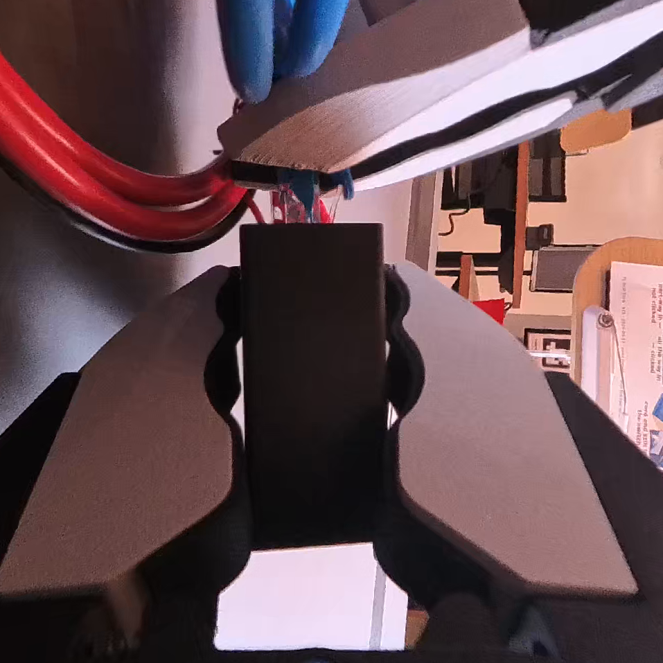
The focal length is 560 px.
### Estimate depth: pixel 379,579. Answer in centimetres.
46.1 centimetres

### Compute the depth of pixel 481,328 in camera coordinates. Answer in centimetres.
10.5 centimetres

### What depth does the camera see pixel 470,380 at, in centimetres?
9.3 centimetres

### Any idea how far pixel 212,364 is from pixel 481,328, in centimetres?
5.0 centimetres

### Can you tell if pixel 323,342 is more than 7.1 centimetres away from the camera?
Yep

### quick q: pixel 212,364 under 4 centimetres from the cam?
Nope

